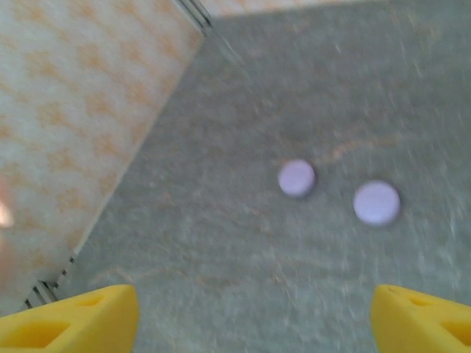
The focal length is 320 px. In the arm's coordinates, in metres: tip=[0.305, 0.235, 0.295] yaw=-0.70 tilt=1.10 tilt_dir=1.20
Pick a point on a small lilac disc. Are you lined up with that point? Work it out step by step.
Small lilac disc: pixel (377, 200)
Where the gripper would land, going straight down: (414, 349)
Gap right in the image ≈ 0.000 m
Gap up in the image ≈ 0.145 m
Image right, in the arm's axes = (cos(yaw), sin(yaw)) = (cos(-0.70), sin(-0.70)) = (0.765, -0.644)
Image up, in the arm's axes = (-sin(yaw), cos(yaw)) = (0.644, 0.765)
Move = gap right × image right + gap up × image up = 0.000 × (0.765, -0.644) + 0.145 × (0.644, 0.765) = (0.093, 0.111) m
Goal = tip + move = (0.305, 0.235) + (0.093, 0.111) = (0.398, 0.346) m
Length of the move = √(0.093² + 0.111²) = 0.145 m
Lined up (within 0.02 m)? 0.145 ≥ 0.02, so no
